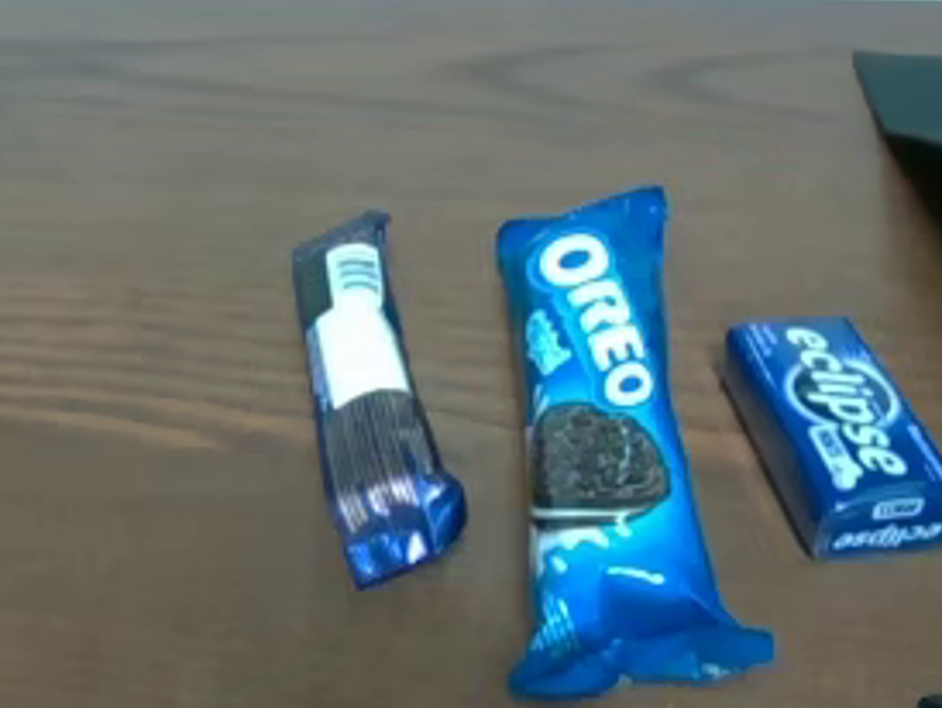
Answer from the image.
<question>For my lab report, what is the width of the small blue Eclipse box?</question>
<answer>4.1 centimetres.</answer>
